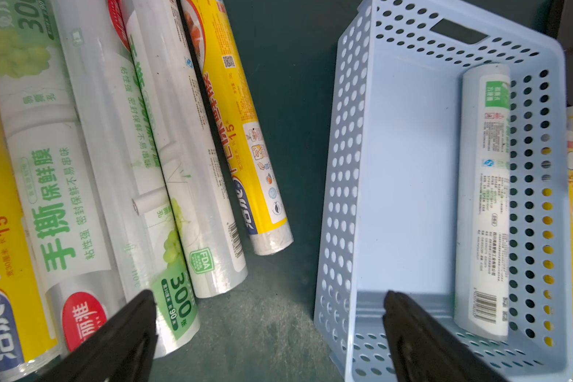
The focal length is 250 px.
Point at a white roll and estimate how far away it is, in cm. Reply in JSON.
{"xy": [485, 172], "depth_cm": 28.4}
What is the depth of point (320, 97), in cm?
28.6
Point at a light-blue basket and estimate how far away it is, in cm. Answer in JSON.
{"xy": [390, 197], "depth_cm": 29.6}
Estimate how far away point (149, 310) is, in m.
0.091
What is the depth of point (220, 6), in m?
0.229
